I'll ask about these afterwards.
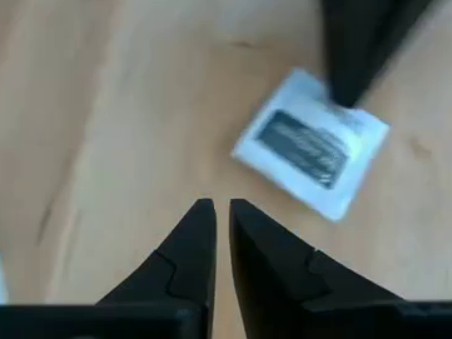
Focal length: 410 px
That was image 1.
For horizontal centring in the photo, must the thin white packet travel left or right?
left
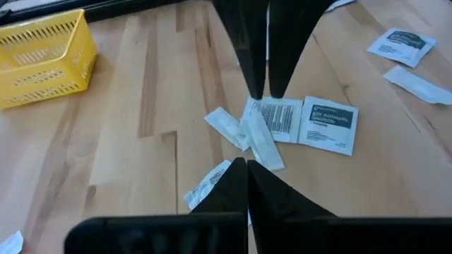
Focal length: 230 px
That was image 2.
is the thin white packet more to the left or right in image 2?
right
